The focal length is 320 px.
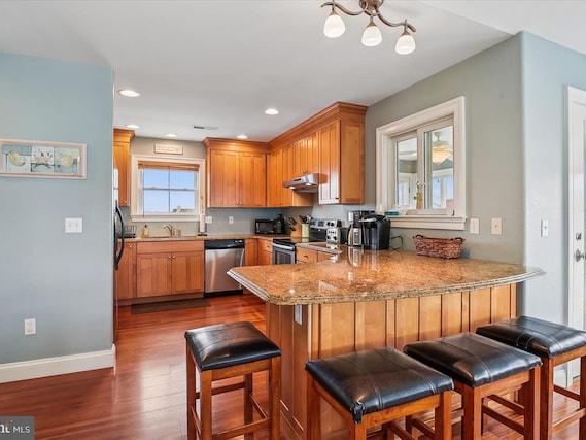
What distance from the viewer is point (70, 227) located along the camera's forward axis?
8.51 ft

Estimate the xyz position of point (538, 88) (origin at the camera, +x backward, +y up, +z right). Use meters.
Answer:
(-2.20, 0.90, 1.67)

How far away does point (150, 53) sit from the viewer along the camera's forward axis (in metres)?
2.42

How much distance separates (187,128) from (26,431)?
370 centimetres

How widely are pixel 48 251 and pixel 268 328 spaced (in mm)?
1883

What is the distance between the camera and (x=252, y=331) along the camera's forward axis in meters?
1.63

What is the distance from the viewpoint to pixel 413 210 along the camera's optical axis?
3.03 m

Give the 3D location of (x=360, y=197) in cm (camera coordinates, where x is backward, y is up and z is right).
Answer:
(-364, 25, 76)

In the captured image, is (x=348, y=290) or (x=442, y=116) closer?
(x=348, y=290)

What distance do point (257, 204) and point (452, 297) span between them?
3.99 metres

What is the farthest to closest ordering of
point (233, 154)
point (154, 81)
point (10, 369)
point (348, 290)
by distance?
point (233, 154), point (154, 81), point (10, 369), point (348, 290)

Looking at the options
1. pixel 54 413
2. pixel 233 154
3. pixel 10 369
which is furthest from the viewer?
pixel 233 154

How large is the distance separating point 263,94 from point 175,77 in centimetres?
84

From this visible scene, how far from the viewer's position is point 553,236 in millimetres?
2257

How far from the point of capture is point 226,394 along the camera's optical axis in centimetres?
224

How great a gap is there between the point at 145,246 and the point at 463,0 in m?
4.36

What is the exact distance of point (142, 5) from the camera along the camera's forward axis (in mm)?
1884

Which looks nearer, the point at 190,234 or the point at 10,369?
the point at 10,369

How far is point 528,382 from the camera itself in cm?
144

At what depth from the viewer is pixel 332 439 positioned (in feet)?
5.37

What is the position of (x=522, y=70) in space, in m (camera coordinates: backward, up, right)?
(-2.14, 0.99, 1.52)

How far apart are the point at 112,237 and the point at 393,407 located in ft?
8.40

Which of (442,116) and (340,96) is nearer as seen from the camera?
(442,116)
